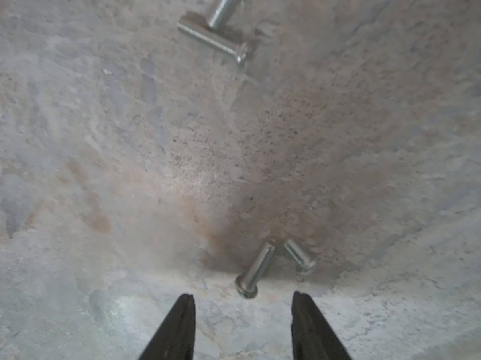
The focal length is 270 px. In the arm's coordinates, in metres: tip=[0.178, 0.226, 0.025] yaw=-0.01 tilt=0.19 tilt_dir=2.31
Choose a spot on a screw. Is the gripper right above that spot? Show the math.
Screw: at (248, 280)
Where the gripper would land: (249, 272)
Offset right in the picture ≈ 0.000 m
Offset up in the picture ≈ -0.004 m
Picture right, in the arm's axes = (cos(yaw), sin(yaw)) = (cos(-0.01), sin(-0.01)) = (1.000, -0.010)
Picture up, in the arm's axes = (-sin(yaw), cos(yaw)) = (0.010, 1.000)
Move = offset right · picture right + offset up · picture up = 0.000 · (1.000, -0.010) + (-0.004) · (0.010, 1.000) = (0.000, -0.004) m
Target = tip + move = (0.178, 0.226) + (0.000, -0.004) = (0.178, 0.222) m
Length of the move = √(0.000² + (-0.004)²) = 0.004 m
Lined up (within 0.02 m)? 0.004 < 0.02, so yes
